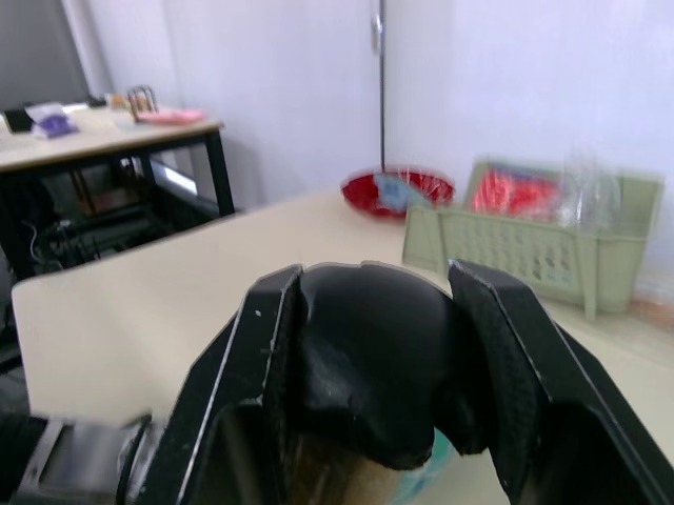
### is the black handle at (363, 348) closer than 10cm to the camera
Yes

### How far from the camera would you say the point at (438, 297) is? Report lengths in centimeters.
About 8.4cm

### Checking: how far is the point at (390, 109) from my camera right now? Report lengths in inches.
About 41.3in

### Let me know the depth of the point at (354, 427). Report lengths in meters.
About 0.064m

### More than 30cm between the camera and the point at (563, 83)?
Yes

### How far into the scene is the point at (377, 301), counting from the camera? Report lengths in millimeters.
About 78mm

